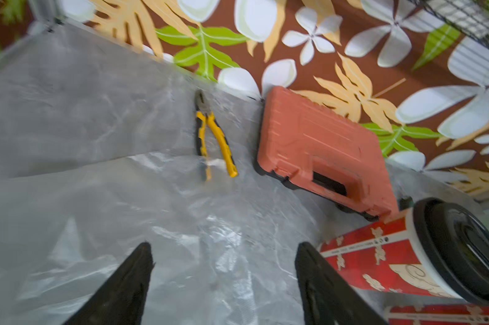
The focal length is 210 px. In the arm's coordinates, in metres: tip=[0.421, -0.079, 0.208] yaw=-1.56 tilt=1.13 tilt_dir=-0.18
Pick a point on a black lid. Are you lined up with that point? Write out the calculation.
Black lid: pixel (471, 262)
Where the gripper would land if lowered straight down: (164, 282)
Error right in the picture ≈ 0.226 m
Error up in the picture ≈ 0.007 m
Picture right, in the arm's axes = (cos(yaw), sin(yaw)) = (cos(-1.56), sin(-1.56)) = (0.011, -1.000)
Picture up, in the arm's axes = (-sin(yaw), cos(yaw)) = (1.000, 0.011)
Move = error right × picture right + error up × picture up = 0.226 × (0.011, -1.000) + 0.007 × (1.000, 0.011) = (0.009, -0.226) m
Goal = tip + move = (0.421, -0.079) + (0.009, -0.226) = (0.430, -0.305) m
Length of the move = √(0.009² + (-0.226)²) = 0.226 m
Lined up (within 0.02 m)? 0.226 ≥ 0.02, so no
